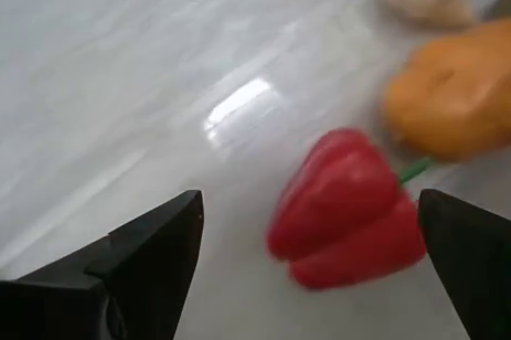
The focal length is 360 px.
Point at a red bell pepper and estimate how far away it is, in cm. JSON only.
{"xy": [344, 234], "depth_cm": 15.3}
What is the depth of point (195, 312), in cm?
20.1
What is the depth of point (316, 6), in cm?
21.8
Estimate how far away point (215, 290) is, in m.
0.20
